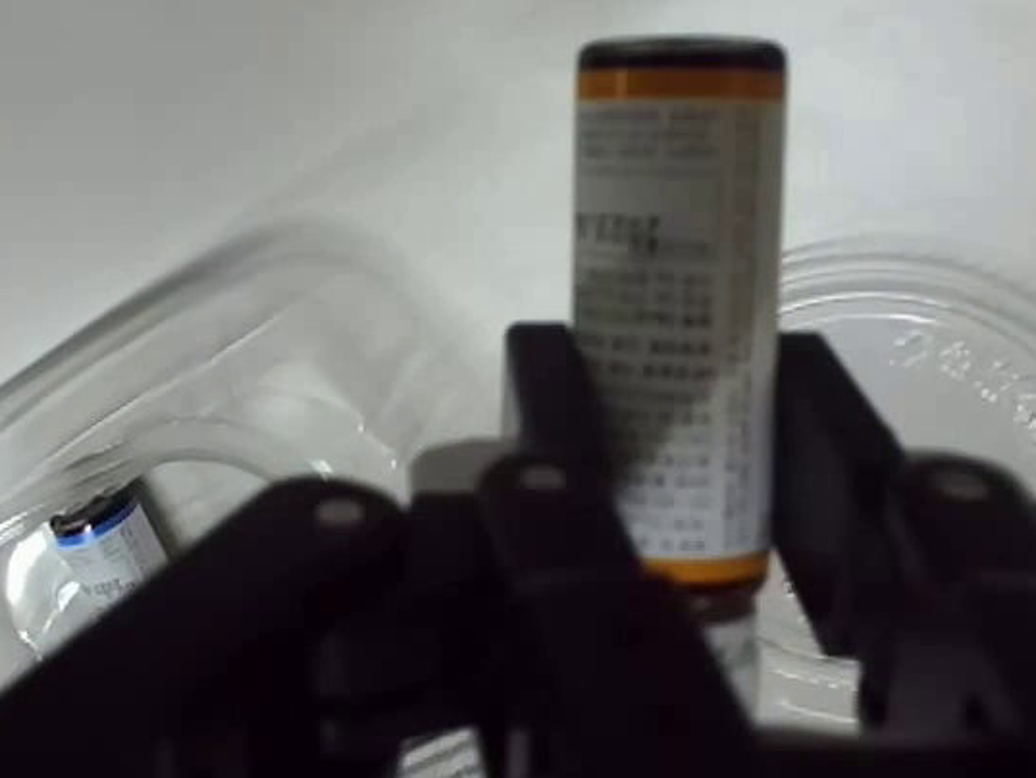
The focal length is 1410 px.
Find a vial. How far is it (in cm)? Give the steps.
Location: (678, 276)
Edge pixels: (590, 367), (775, 371)
Span in pixels = sqrt((775 - 590)**2 + (371 - 367)**2) = 185 px
Actual span ~ 2.0 cm
Distance from the camera = focal length * actual span / span in pixels = 1410 * 2.0 / 185 = 15.2 cm
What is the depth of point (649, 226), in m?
0.151
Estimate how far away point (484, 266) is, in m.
0.344
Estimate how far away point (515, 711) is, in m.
0.104
